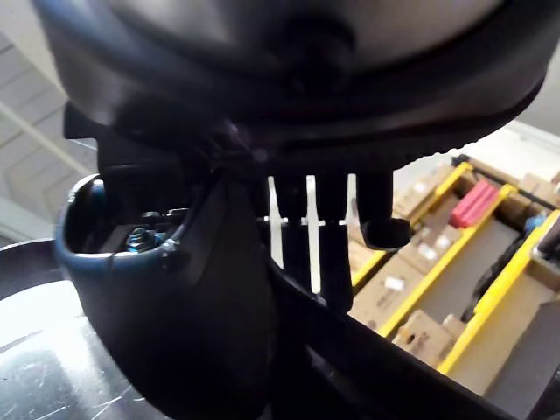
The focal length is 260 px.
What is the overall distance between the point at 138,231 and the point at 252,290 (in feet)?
0.096

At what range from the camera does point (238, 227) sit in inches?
2.47

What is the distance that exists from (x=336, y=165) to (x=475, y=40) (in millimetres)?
38

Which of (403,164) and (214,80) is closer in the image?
(214,80)

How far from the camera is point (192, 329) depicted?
60 mm

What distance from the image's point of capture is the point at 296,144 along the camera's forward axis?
65 mm

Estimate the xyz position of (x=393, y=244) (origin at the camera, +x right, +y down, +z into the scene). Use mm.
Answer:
(48, 13, 116)

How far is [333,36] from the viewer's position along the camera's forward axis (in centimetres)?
4.7

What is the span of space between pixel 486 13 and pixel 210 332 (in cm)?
8.3

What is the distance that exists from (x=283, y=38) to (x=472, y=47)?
0.036 m

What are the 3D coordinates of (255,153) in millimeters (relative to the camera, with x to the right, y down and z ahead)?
(-7, -15, 65)

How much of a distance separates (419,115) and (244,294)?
0.059 metres

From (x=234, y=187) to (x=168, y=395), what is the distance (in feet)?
0.170

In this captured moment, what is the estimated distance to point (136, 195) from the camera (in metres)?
0.064

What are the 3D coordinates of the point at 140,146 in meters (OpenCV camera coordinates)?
(-0.035, -0.016, 0.064)

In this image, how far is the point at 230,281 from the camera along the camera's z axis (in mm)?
61

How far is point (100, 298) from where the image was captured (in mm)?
55

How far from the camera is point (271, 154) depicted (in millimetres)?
66

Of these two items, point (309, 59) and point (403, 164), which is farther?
point (403, 164)

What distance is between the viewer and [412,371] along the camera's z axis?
0.067 meters

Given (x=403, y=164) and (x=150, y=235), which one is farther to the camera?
(x=403, y=164)
